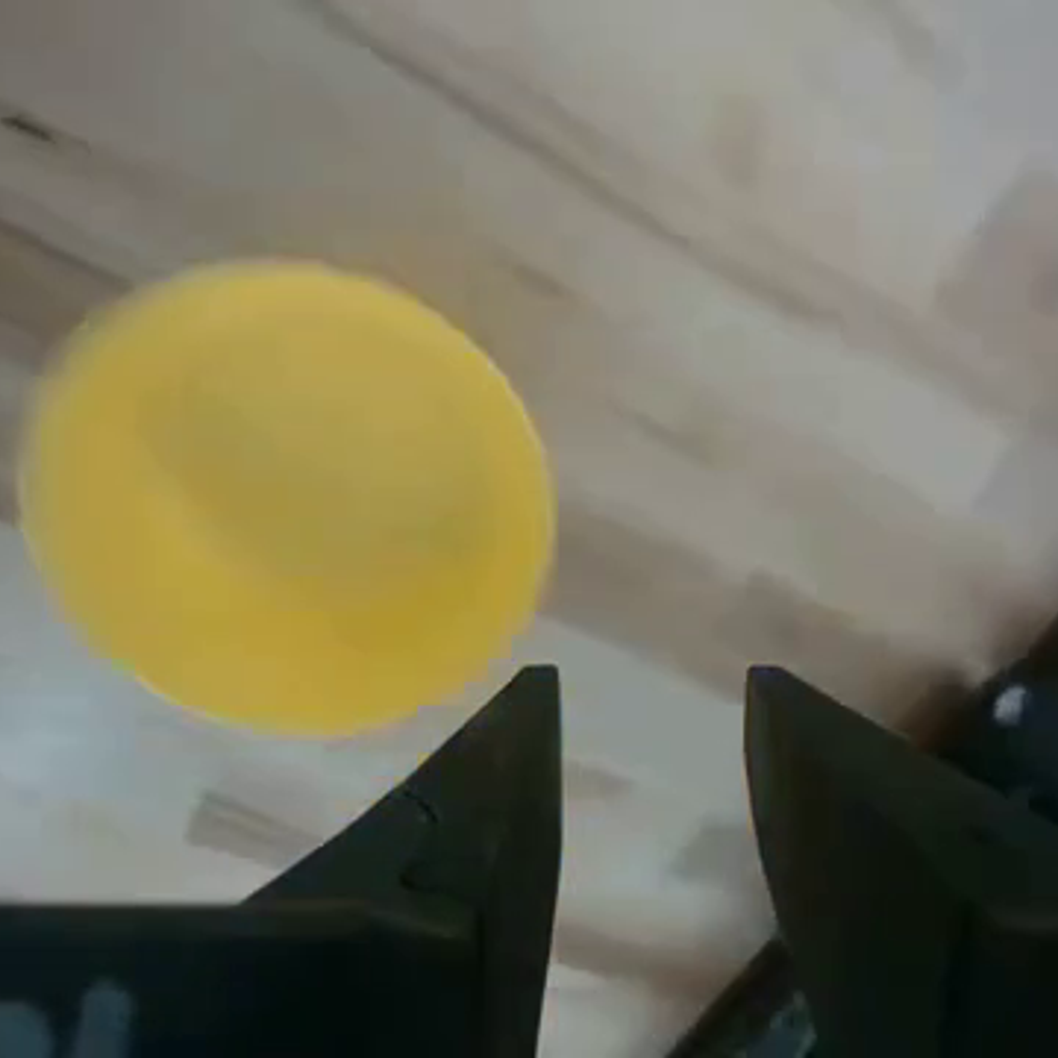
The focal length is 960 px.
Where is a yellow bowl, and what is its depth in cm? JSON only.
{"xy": [286, 486], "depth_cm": 26.2}
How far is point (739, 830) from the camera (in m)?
0.337
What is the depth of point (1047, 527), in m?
0.293
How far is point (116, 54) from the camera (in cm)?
21.8
